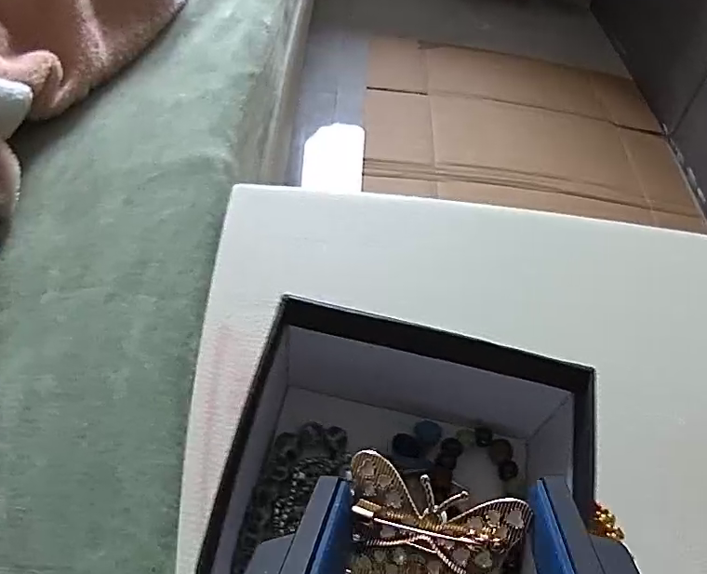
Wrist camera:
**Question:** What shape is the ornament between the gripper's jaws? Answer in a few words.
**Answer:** Like a butterfly

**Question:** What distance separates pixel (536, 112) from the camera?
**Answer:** 112.9 cm

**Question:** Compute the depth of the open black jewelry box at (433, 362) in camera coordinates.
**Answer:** 18.2 cm

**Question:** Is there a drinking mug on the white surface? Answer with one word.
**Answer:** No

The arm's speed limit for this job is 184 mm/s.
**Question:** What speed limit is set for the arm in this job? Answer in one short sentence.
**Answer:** The arm's speed limit is 184 mm/s.

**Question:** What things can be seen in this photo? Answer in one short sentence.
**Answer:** A gripper, a brooch, an open box with beaded jewelry, a white surface, green fabric, a pink cloth and flat cardboard are in view.

